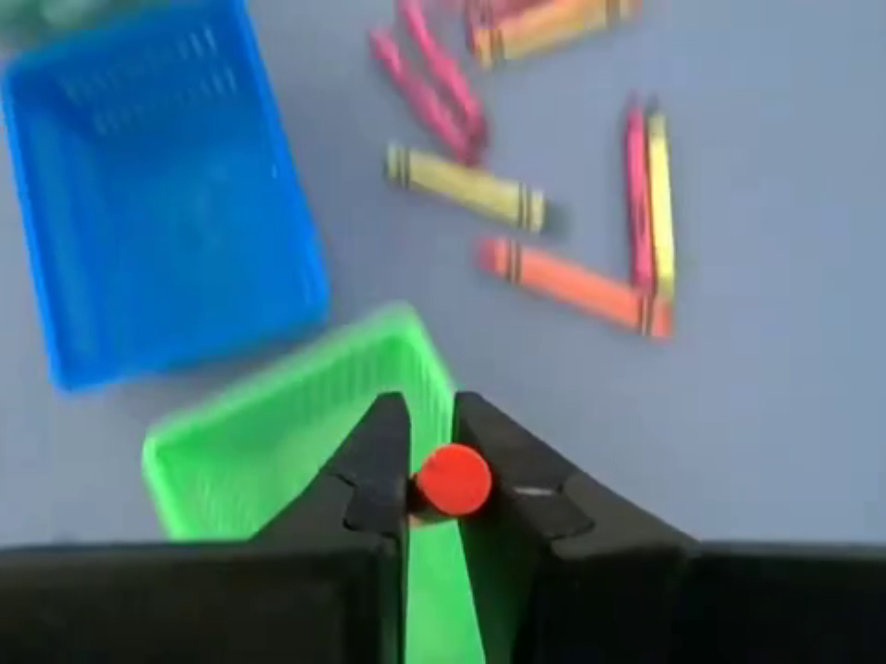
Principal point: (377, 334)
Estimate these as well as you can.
Operator: If the camera's axes are x right, y down, z forward, what are the coordinates of the red crayon relative to the camera, in m?
Robot: (0.010, 0.019, 0.075)
